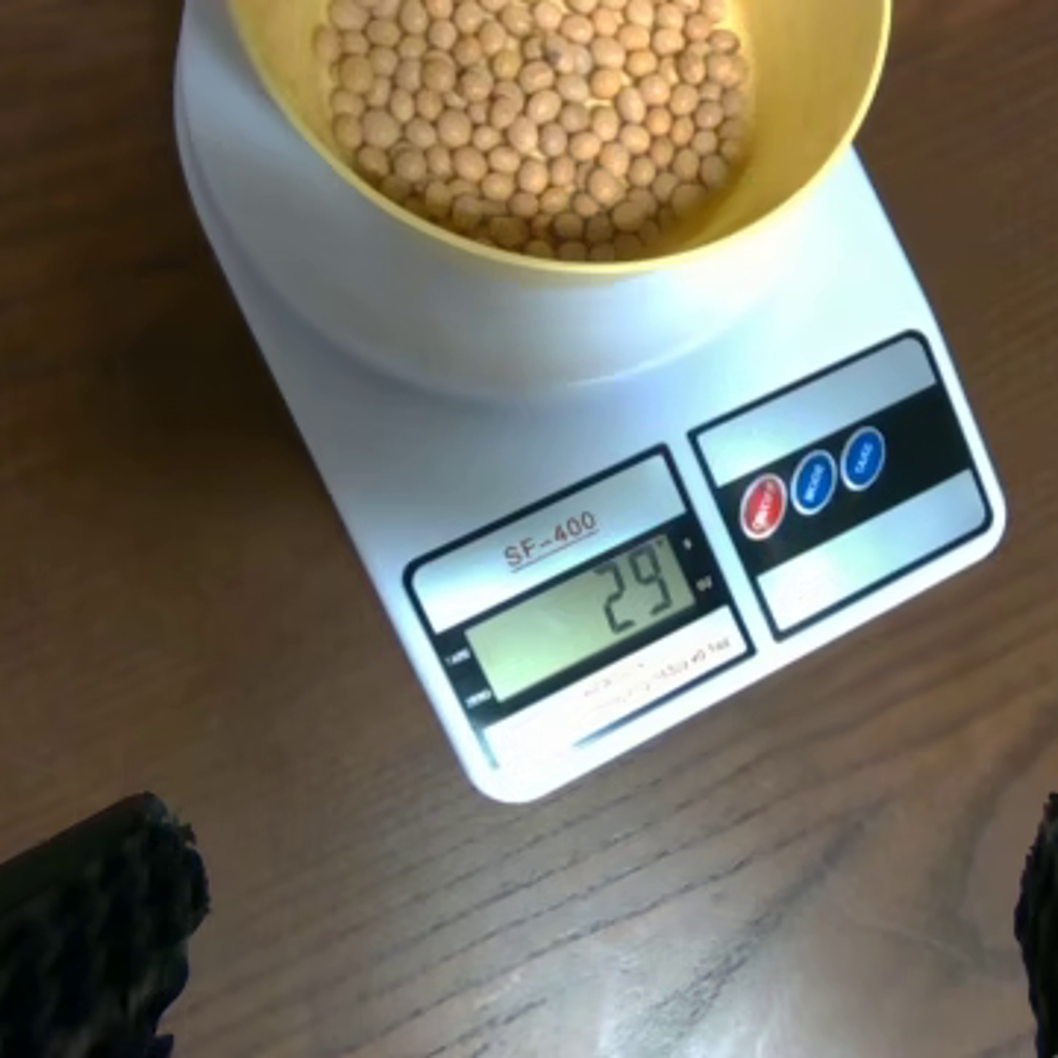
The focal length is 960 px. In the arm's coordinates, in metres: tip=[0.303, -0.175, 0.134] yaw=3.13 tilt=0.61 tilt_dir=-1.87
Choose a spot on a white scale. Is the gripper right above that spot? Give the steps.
White scale: at (636, 530)
Going straight down, the gripper lands at: (509, 746)
Error right in the image ≈ 0.027 m
Error up in the image ≈ 0.050 m
Image right, in the arm's axes = (cos(yaw), sin(yaw)) = (cos(3.13), sin(3.13)) = (-1.000, 0.012)
Image up, in the arm's axes = (-sin(yaw), cos(yaw)) = (-0.012, -1.000)
Move = error right × image right + error up × image up = 0.027 × (-1.000, 0.012) + 0.050 × (-0.012, -1.000) = (-0.028, -0.050) m
New position = tip + move = (0.303, -0.175) + (-0.028, -0.050) = (0.275, -0.225) m
Length of the move = √((-0.028)² + (-0.050)²) = 0.057 m
Lined up (within 0.02 m)? 0.057 ≥ 0.02, so no
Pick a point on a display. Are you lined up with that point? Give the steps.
Display: at (624, 592)
Going straight down, the gripper lands at: (509, 746)
Error right in the image ≈ 0.026 m
Error up in the image ≈ 0.036 m
Image right, in the arm's axes = (cos(yaw), sin(yaw)) = (cos(3.13), sin(3.13)) = (-1.000, 0.012)
Image up, in the arm's axes = (-sin(yaw), cos(yaw)) = (-0.012, -1.000)
Move = error right × image right + error up × image up = 0.026 × (-1.000, 0.012) + 0.036 × (-0.012, -1.000) = (-0.026, -0.036) m
New position = tip + move = (0.303, -0.175) + (-0.026, -0.036) = (0.277, -0.211) m
Length of the move = √((-0.026)² + (-0.036)²) = 0.044 m
Lined up (within 0.02 m)? 0.044 ≥ 0.02, so no
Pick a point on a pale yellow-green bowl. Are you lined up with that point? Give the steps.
Pale yellow-green bowl: at (794, 63)
Going straight down, the gripper lands at: (509, 746)
Error right in the image ≈ 0.052 m
Error up in the image ≈ 0.146 m
Image right, in the arm's axes = (cos(yaw), sin(yaw)) = (cos(3.13), sin(3.13)) = (-1.000, 0.012)
Image up, in the arm's axes = (-sin(yaw), cos(yaw)) = (-0.012, -1.000)
Move = error right × image right + error up × image up = 0.052 × (-1.000, 0.012) + 0.146 × (-0.012, -1.000) = (-0.054, -0.145) m
New position = tip + move = (0.303, -0.175) + (-0.054, -0.145) = (0.249, -0.320) m
Length of the move = √((-0.054)² + (-0.145)²) = 0.155 m
Lined up (within 0.02 m)? 0.155 ≥ 0.02, so no
